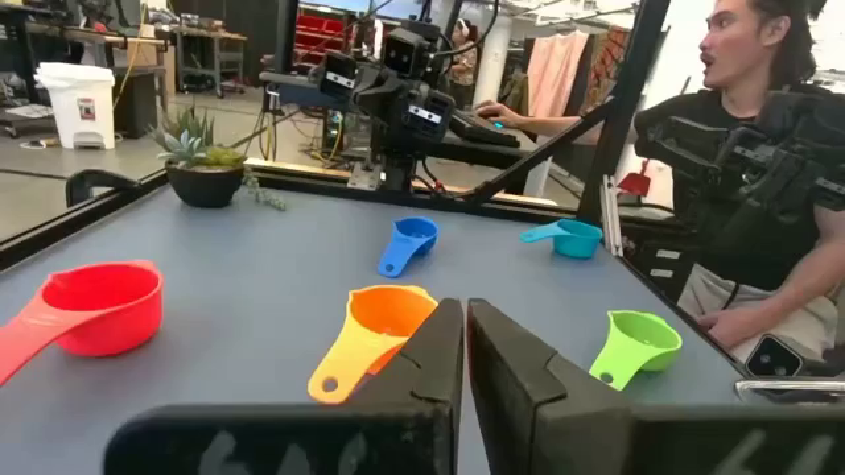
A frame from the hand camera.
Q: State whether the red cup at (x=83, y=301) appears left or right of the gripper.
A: Left
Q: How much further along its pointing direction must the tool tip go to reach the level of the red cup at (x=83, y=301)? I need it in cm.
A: Around 19.7 centimetres
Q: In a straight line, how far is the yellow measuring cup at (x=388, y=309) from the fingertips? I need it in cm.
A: Around 27.6 centimetres
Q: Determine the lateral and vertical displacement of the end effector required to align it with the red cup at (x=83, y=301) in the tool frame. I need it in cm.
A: Left by 27.8 centimetres and down by 10.1 centimetres
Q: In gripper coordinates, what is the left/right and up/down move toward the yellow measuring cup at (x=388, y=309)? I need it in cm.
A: Left by 4.4 centimetres and down by 13.1 centimetres
